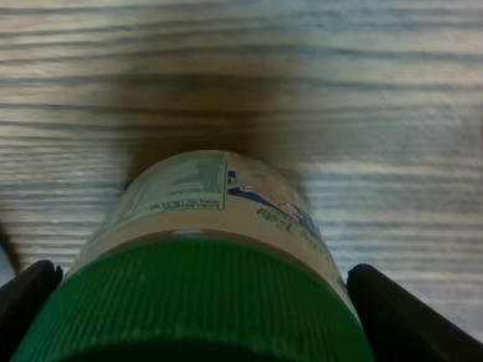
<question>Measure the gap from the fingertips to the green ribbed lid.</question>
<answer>About 4.0cm.</answer>
